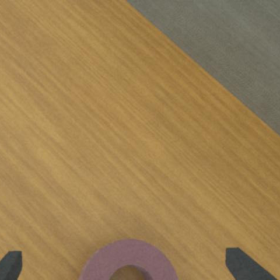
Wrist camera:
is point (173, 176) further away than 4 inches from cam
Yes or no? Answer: yes
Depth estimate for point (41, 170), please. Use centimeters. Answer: roughly 20.9 centimeters
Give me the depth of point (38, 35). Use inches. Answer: roughly 10.0 inches
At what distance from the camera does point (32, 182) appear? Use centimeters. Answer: roughly 20.4 centimeters
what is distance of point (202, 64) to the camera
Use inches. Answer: roughly 18.2 inches
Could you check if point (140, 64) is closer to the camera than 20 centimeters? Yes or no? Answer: no
